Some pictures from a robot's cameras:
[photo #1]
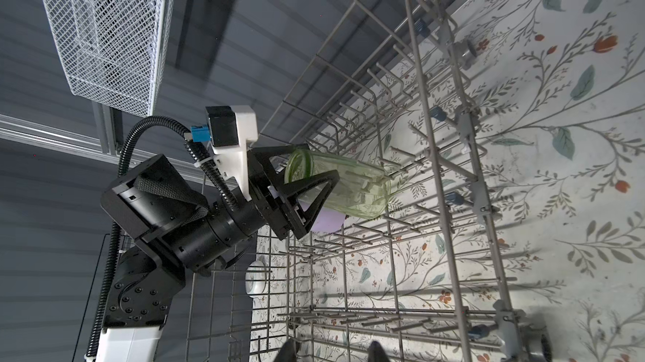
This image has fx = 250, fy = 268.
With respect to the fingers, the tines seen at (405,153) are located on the right.
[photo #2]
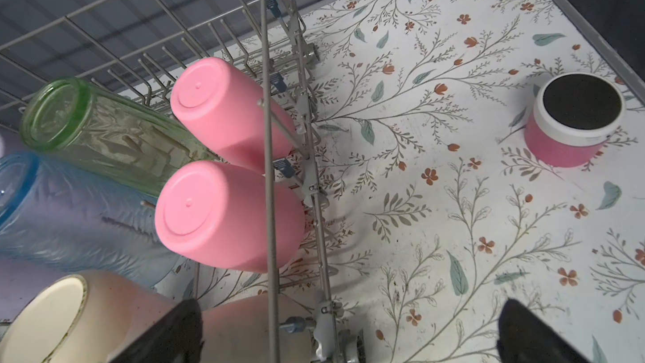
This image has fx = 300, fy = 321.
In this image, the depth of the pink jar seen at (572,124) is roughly 0.239 m.
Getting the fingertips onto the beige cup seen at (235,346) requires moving 0.065 m to the left, 0.088 m down and 0.044 m forward.
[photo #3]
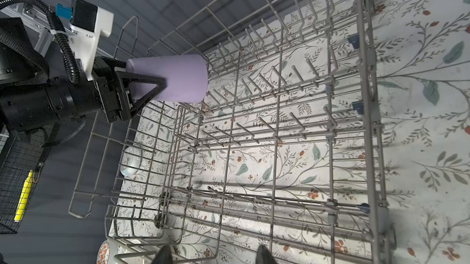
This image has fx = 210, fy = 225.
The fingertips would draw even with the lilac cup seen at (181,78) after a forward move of 0.303 m.
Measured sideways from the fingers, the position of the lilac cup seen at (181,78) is 0.051 m to the left.
